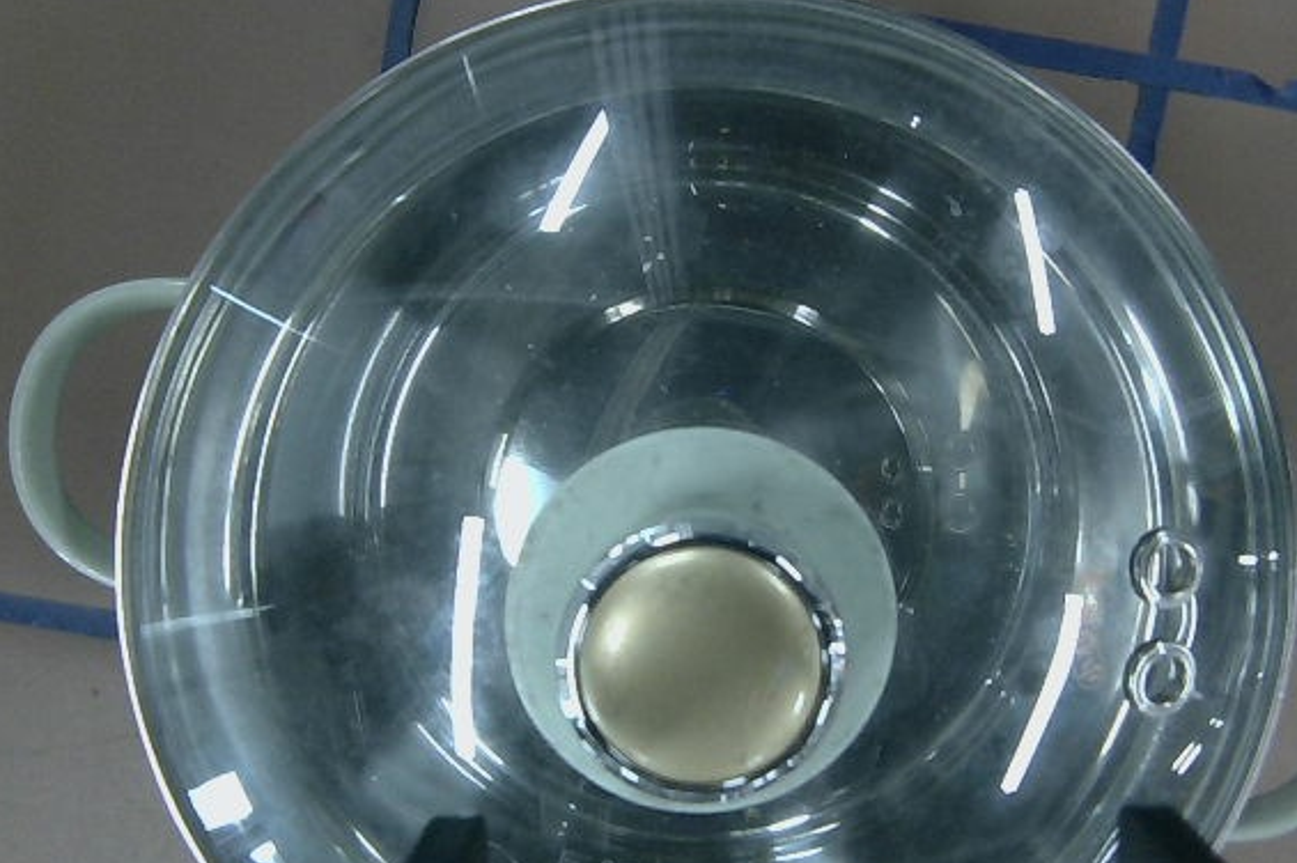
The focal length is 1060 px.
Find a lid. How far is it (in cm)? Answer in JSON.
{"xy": [703, 451], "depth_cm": 18.6}
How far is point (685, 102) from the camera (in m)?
0.22
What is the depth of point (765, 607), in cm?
16.2
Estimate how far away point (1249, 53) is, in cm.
34.1
